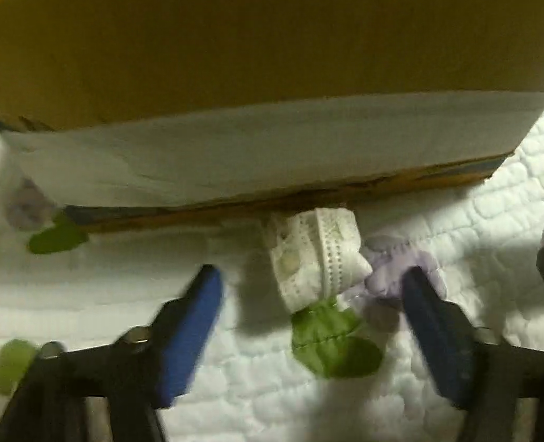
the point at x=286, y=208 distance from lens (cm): 12.0
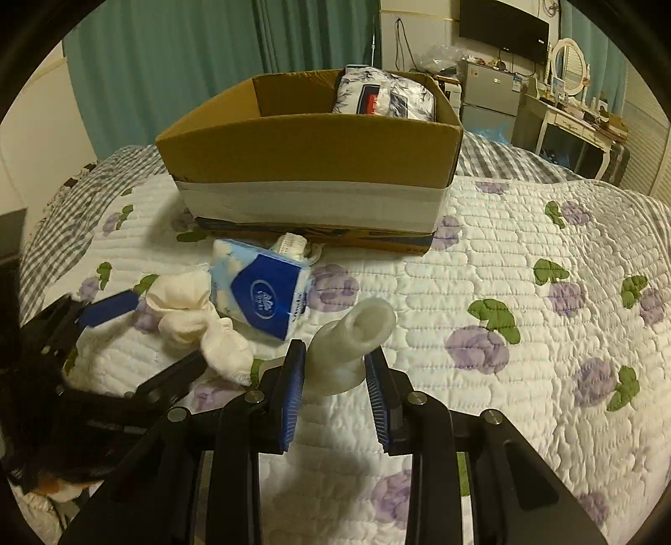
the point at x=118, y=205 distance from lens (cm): 28.2
